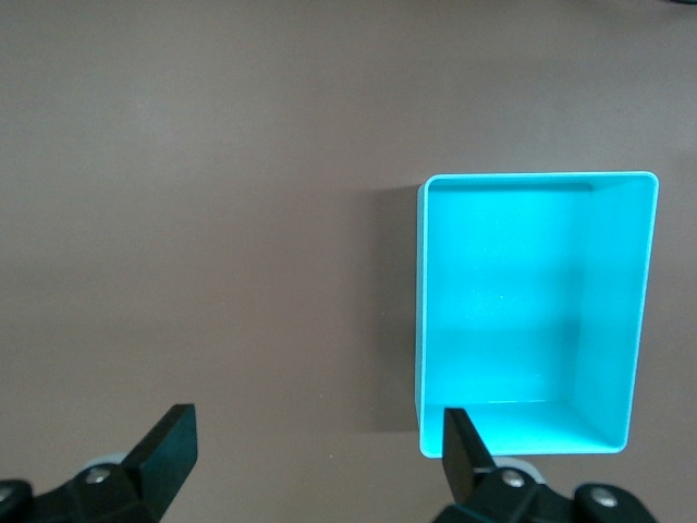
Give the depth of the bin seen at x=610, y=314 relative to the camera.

About 19 inches.

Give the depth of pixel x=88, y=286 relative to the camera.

About 21 inches.

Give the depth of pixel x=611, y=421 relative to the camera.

About 19 inches.

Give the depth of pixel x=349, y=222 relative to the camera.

About 21 inches.

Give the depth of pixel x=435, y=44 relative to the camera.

About 19 inches.

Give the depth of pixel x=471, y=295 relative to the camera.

About 21 inches.

